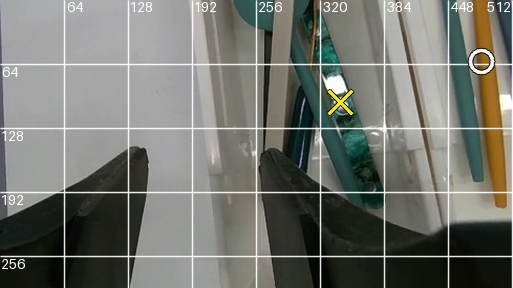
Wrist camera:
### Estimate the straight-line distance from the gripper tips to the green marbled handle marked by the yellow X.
The fingertips are 0.108 m from the green marbled handle marked by the yellow X.

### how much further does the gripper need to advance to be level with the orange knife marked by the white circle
Close to 0.069 m.

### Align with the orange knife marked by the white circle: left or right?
My answer: right.

